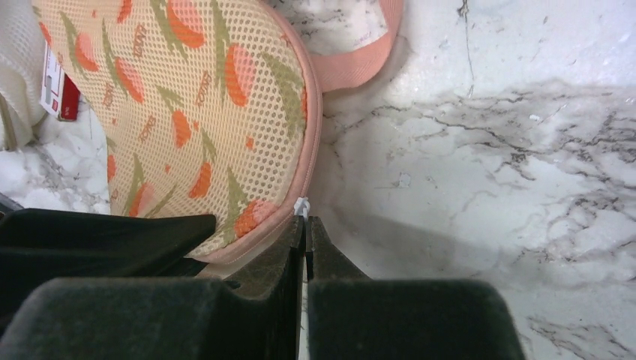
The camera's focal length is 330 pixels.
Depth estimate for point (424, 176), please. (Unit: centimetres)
16.5 cm
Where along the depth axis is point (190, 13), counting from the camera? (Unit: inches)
6.5 in
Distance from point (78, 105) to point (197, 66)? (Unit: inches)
8.8 in
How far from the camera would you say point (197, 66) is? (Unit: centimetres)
17.1 cm
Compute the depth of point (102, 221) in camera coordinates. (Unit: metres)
0.142 m
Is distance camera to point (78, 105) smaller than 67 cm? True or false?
True
